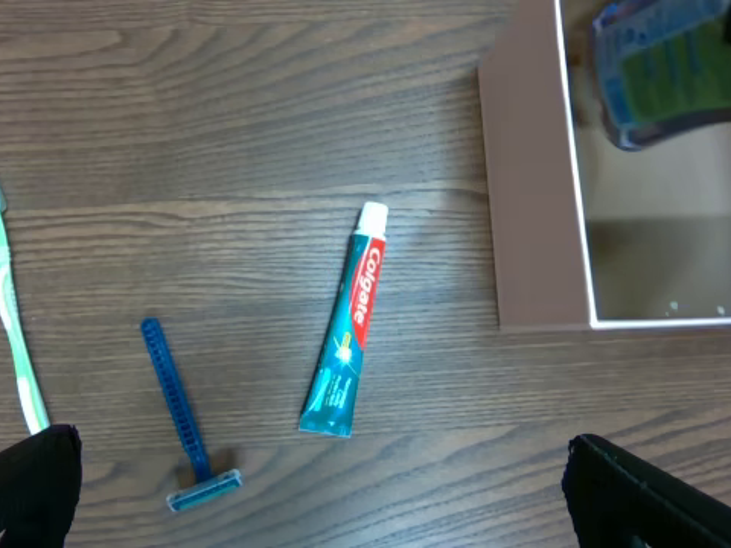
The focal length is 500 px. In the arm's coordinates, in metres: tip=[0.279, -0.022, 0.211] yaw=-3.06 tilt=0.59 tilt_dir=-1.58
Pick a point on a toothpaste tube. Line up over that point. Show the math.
Toothpaste tube: pixel (329, 405)
Where the gripper would land: (303, 375)
Gap right in the picture: about 0.016 m
Gap up in the picture: about -0.016 m
Picture right, in the arm's axes = (cos(yaw), sin(yaw)) = (cos(-3.06), sin(-3.06)) = (-0.997, -0.082)
Picture up, in the arm's axes = (-sin(yaw), cos(yaw)) = (0.082, -0.997)
Move = gap right * picture right + gap up * picture up = 0.016 * (-0.997, -0.082) + (-0.016) * (0.082, -0.997) = (-0.017, 0.015) m
New position = tip + move = (0.279, -0.022) + (-0.017, 0.015) = (0.262, -0.007) m
Length of the move = sqrt((-0.017)^2 + 0.015^2) = 0.023 m
Lined up before moving (within 0.02 m)? 0.023 >= 0.02, so no
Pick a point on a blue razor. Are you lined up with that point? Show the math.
Blue razor: pixel (213, 486)
Where the gripper would land: (303, 375)
Gap right in the picture: about -0.051 m
Gap up in the picture: about -0.062 m
Picture right, in the arm's axes = (cos(yaw), sin(yaw)) = (cos(-3.06), sin(-3.06)) = (-0.997, -0.082)
Picture up, in the arm's axes = (-sin(yaw), cos(yaw)) = (0.082, -0.997)
Move = gap right * picture right + gap up * picture up = -0.051 * (-0.997, -0.082) + (-0.062) * (0.082, -0.997) = (0.046, 0.066) m
New position = tip + move = (0.279, -0.022) + (0.046, 0.066) = (0.325, 0.044) m
Length of the move = sqrt(0.046^2 + 0.066^2) = 0.080 m
Lined up (within 0.02 m)? 0.080 >= 0.02, so no
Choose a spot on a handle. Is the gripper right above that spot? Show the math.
Handle: pixel (153, 335)
Where the gripper would land: (303, 375)
Gap right in the picture: about -0.092 m
Gap up in the picture: about 0.025 m
Picture right, in the arm's axes = (cos(yaw), sin(yaw)) = (cos(-3.06), sin(-3.06)) = (-0.997, -0.082)
Picture up, in the arm's axes = (-sin(yaw), cos(yaw)) = (0.082, -0.997)
Move = gap right * picture right + gap up * picture up = -0.092 * (-0.997, -0.082) + 0.025 * (0.082, -0.997) = (0.094, -0.017) m
New position = tip + move = (0.279, -0.022) + (0.094, -0.017) = (0.373, -0.039) m
Length of the move = sqrt(0.094^2 + (-0.017)^2) = 0.096 m
Lined up (within 0.02 m)? 0.096 >= 0.02, so no
